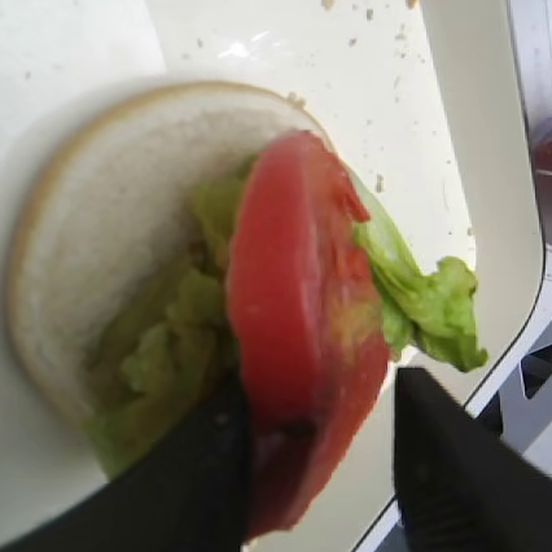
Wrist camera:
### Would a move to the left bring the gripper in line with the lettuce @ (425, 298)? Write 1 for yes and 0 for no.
0

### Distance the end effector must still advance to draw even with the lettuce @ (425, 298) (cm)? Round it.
4

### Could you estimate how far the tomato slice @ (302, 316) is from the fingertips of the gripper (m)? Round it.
0.03

